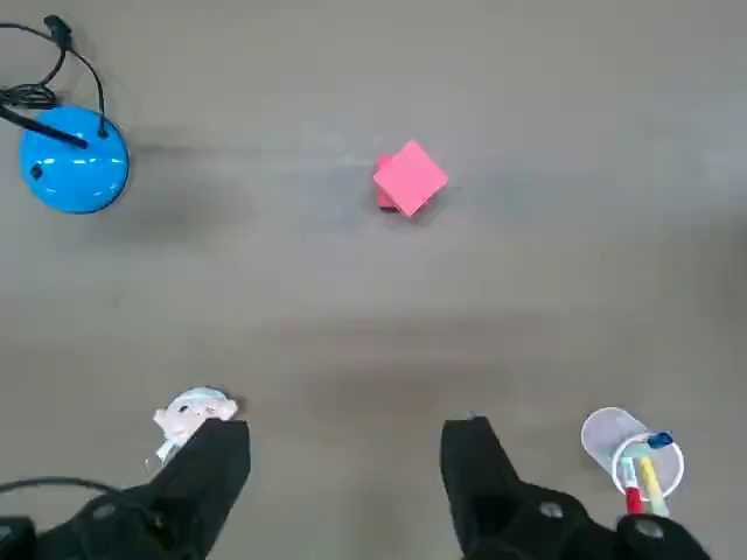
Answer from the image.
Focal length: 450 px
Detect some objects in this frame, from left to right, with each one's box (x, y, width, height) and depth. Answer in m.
1. blue round device: [20, 106, 110, 108], 0.589 m
2. white doll: [154, 387, 84, 76], 0.583 m
3. pink sticky note pad: [374, 140, 74, 77], 0.487 m
4. pink sticky note pad: [376, 155, 21, 54], 0.587 m
5. clear plastic cup: [581, 407, 103, 90], 0.607 m

